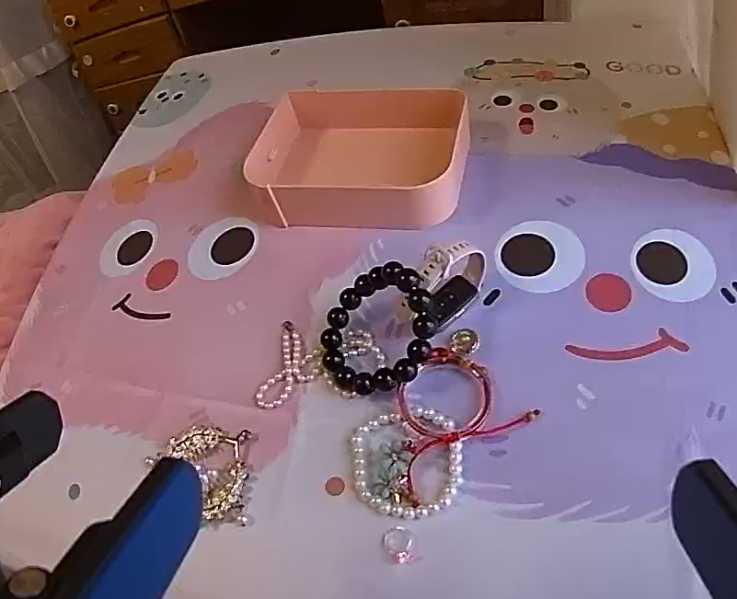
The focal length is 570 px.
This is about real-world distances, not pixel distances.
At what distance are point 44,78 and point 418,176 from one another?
1.337 meters

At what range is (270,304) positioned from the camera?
0.434m

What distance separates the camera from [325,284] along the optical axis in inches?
17.06

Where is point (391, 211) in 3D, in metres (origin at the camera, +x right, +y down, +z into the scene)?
(0.017, -0.068, 0.430)

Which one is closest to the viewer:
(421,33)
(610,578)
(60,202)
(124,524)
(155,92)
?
(124,524)

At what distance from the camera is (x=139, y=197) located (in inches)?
21.93

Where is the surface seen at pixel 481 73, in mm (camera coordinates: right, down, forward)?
(115, -240, 552)

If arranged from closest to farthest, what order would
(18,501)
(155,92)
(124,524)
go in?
(124,524) → (18,501) → (155,92)

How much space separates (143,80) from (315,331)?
1221 millimetres

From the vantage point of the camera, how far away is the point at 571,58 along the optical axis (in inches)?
21.26

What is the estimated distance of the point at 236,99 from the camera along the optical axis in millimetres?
622

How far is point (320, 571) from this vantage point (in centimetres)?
31.1

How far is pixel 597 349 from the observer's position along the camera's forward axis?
0.350 metres

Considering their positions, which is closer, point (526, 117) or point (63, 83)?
point (526, 117)

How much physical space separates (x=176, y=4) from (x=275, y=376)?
3.637 ft

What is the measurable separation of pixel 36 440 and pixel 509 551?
0.845 feet

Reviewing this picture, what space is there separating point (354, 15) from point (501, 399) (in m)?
1.049

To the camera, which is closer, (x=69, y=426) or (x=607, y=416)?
(x=607, y=416)

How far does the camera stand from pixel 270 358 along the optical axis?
40.6cm

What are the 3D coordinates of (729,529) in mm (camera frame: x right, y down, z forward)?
(61, 41, 77)

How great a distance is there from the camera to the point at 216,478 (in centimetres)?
36.0

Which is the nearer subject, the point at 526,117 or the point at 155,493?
the point at 155,493

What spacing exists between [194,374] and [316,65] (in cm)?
40.1
